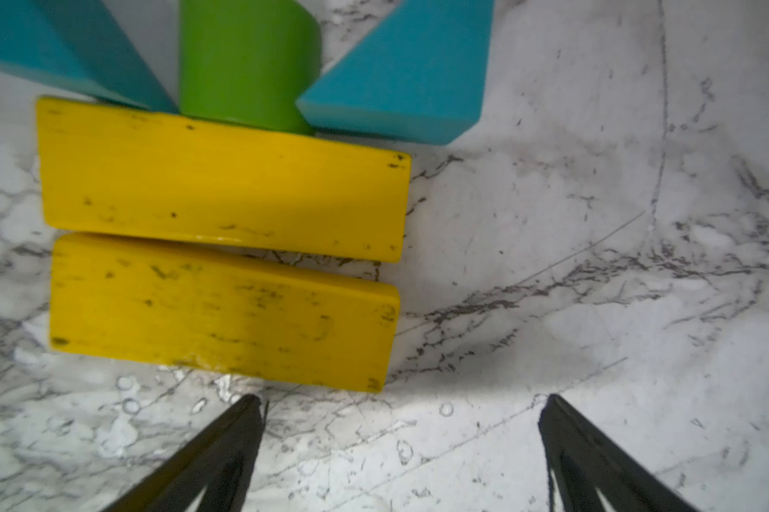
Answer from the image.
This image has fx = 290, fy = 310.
1. Work out how far left or right the green stub at (251, 44) is from the claw. Roughly is fine. Spell it out.
Left four centimetres.
2. Is the yellow bar at (165, 176) at a distance of less than 6 centimetres from the tips of the gripper fingers?
No.
3. How much more forward travel do the fingers need to be level with the green stub at (251, 44)? Roughly is fine. Spell it out.
Two centimetres.
4. Need the vertical delta between the gripper's pointing axis and the green stub at (251, 44) in gripper coordinates. Roughly is fine. Spell it out.
Up ten centimetres.
